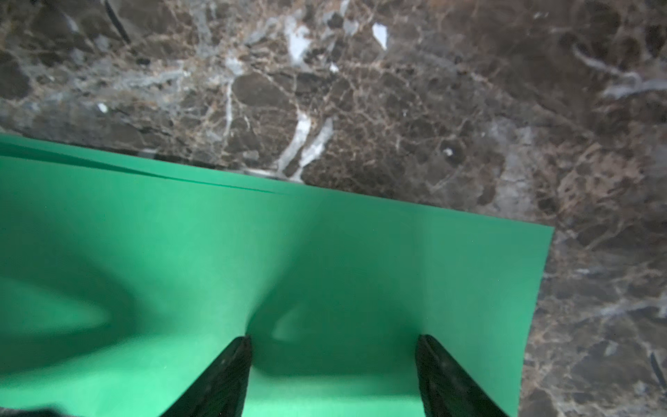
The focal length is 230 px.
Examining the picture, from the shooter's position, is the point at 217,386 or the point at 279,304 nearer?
the point at 217,386

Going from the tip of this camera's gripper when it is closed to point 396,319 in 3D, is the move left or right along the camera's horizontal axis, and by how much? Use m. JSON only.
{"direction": "right", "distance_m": 0.027}

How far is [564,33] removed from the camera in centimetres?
8.5

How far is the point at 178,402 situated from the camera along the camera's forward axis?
0.063 metres

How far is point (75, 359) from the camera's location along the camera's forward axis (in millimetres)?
100

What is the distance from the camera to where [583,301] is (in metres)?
0.094

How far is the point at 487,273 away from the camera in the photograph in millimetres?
94

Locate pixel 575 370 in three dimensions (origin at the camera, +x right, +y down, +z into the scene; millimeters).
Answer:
(103, 61, 97)

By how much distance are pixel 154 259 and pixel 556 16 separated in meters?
0.175

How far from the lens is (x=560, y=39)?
0.086 m

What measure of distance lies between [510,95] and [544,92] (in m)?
0.012

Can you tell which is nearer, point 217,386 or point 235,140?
point 217,386

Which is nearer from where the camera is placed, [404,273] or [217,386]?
[217,386]

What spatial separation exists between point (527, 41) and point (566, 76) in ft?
0.063

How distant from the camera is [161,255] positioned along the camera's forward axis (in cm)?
9.5

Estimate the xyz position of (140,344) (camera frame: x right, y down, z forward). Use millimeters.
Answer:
(-80, 51, 98)

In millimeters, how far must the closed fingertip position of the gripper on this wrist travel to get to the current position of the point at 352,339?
9

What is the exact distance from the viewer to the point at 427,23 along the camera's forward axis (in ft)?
0.282

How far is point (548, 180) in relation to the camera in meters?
0.090

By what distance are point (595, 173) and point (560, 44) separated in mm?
47

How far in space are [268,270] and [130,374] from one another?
2.94 inches

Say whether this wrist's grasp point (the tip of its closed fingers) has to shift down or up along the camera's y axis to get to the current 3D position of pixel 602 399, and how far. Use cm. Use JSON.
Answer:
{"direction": "down", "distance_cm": 2.2}

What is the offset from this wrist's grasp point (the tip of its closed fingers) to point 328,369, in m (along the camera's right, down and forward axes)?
(-0.001, 0.010, 0.003)

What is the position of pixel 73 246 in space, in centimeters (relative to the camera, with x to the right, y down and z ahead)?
(-10.4, 1.2, 9.5)

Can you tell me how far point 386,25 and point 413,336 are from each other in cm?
11.3
